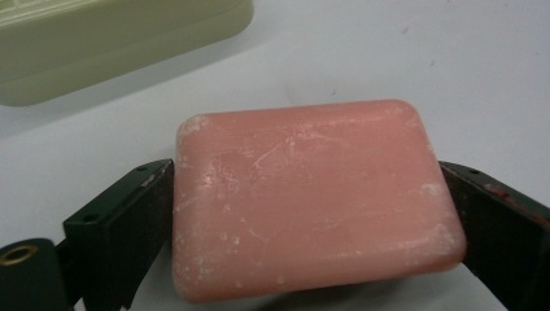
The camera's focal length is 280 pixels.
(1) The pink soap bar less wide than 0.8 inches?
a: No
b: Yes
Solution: a
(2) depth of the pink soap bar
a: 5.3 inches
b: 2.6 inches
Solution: b
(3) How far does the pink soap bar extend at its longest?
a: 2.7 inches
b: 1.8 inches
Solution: a
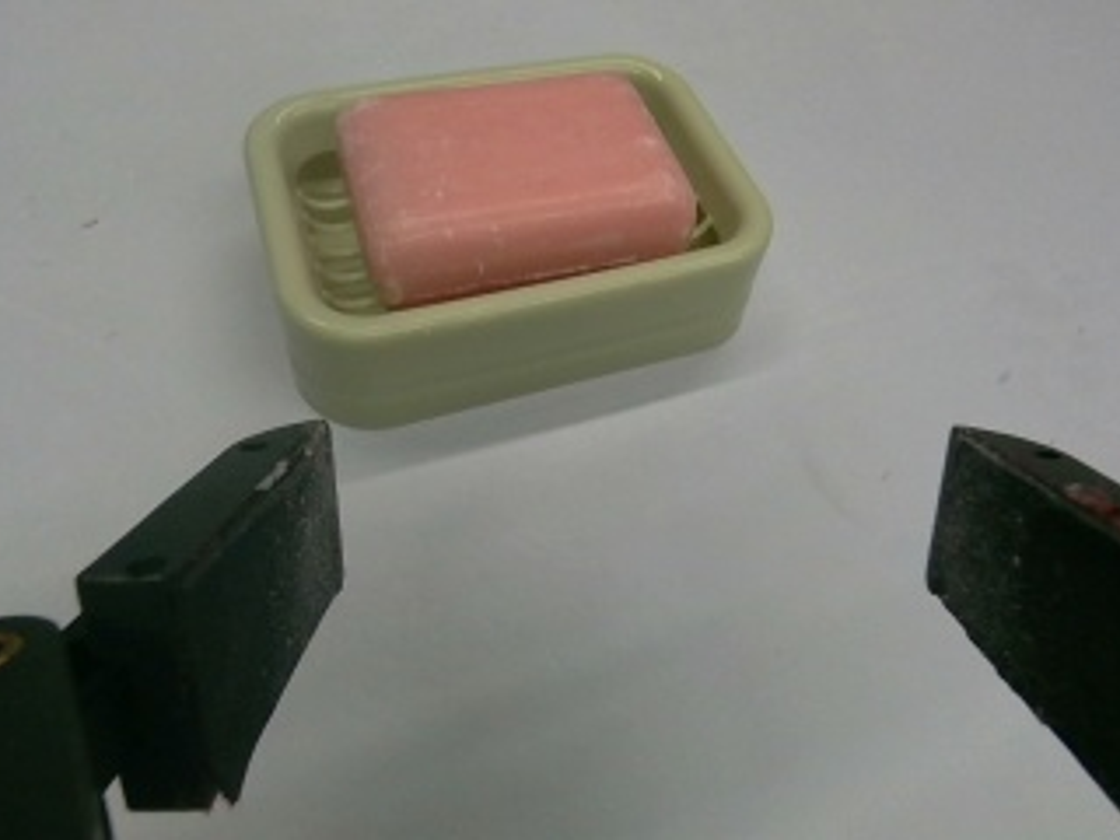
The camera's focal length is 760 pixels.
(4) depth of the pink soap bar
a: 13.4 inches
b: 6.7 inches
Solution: b
